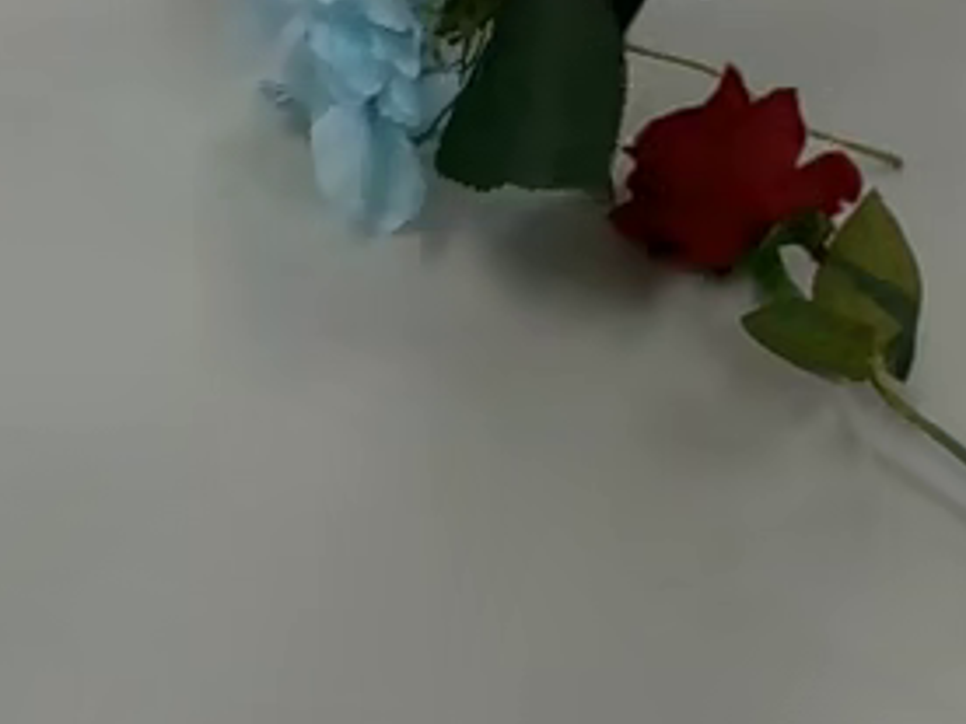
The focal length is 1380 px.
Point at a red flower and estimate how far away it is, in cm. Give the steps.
Location: (722, 169)
Endpoints: (636, 243), (802, 127)
Size in the image = √((802 − 636)² + (243 − 127)²) = 203 px
True size ≈ 7.7 cm
Depth = focal length × true size / size in the image = 1380 × 7.7 / 203 = 52.3 cm
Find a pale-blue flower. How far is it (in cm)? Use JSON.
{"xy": [365, 8], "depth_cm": 45.5}
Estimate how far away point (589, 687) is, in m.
0.428
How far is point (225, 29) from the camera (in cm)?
54.4
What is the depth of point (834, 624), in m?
0.473
